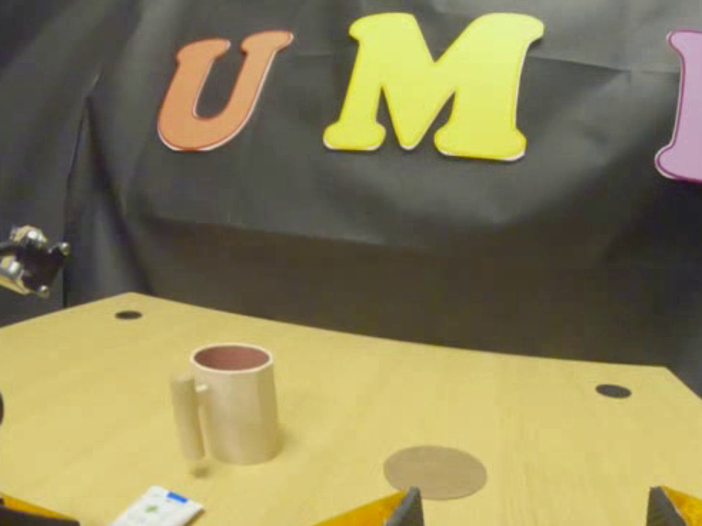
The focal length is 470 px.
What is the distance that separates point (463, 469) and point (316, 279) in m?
0.524

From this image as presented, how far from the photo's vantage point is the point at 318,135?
82.0cm

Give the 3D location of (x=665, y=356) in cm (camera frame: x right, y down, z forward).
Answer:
(51.7, 18.1, 62.2)

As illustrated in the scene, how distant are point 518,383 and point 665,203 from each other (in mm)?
405

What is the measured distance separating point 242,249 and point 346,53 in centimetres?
45.4

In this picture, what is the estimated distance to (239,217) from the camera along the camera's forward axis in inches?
34.50

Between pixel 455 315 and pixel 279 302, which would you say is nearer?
pixel 455 315

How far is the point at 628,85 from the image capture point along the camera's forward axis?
1.980ft

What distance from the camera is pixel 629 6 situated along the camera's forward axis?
60.6 cm

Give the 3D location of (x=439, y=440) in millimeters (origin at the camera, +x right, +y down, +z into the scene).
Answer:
(77, 199, 420)

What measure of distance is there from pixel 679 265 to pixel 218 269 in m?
0.856

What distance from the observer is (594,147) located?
63.5 centimetres

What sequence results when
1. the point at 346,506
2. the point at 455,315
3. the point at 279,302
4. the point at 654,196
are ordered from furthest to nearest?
1. the point at 279,302
2. the point at 455,315
3. the point at 654,196
4. the point at 346,506

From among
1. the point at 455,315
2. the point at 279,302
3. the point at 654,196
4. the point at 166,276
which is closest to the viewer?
the point at 654,196

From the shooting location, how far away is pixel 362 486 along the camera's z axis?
0.338 metres

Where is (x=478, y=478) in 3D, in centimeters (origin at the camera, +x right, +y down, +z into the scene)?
(9.5, 21.0, 34.6)

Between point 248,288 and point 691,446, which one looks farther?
point 248,288

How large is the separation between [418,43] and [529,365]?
674 millimetres

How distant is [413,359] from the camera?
2.239 feet

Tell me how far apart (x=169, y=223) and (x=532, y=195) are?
739 mm

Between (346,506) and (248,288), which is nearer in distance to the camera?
(346,506)

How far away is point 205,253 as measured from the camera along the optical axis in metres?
0.919

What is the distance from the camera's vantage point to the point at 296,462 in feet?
1.239
